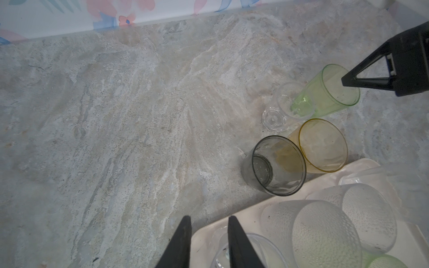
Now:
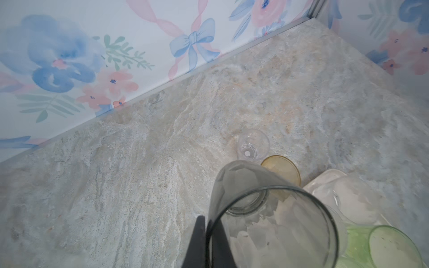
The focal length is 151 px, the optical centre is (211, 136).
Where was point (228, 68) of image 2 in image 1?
[267, 19]
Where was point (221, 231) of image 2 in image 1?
on the gripper
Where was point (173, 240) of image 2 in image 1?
[169, 194]
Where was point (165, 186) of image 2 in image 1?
[169, 130]
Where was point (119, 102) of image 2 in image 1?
[127, 19]
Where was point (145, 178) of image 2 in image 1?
[145, 115]
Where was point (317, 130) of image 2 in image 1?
[356, 114]
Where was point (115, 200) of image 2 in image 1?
[102, 130]
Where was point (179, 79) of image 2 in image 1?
[207, 14]
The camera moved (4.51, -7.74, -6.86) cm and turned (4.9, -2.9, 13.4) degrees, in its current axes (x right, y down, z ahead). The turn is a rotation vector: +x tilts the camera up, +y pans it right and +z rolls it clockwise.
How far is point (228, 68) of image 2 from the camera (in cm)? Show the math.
In image 1: (267, 19)
Lens distortion: small, but non-square pixels can throw off triangulation
Estimated depth ≈ 48.0 cm
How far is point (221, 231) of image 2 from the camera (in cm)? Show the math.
In image 1: it moves with the camera, so can't triangulate
Estimated depth ≈ 7.9 cm
